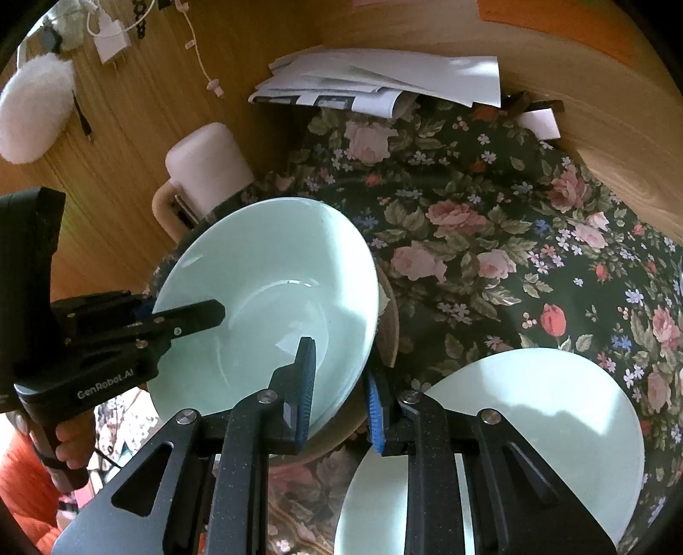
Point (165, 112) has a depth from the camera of 8in.
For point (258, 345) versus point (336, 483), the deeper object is point (258, 345).
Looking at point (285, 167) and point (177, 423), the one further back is point (285, 167).
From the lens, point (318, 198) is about 12in away.
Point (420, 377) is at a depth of 6in.
